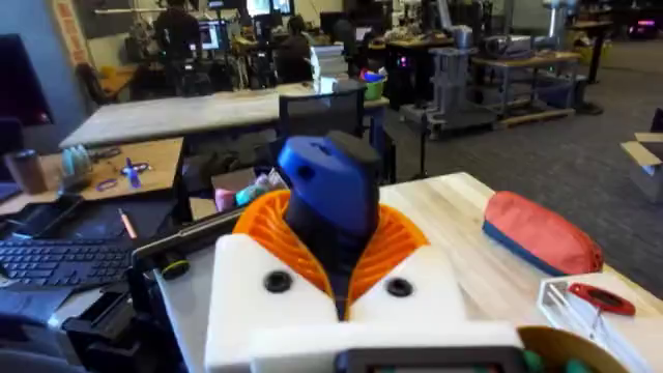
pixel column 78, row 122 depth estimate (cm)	274
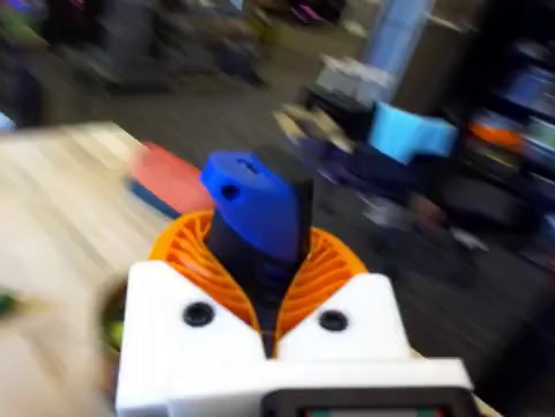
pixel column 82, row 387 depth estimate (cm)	45
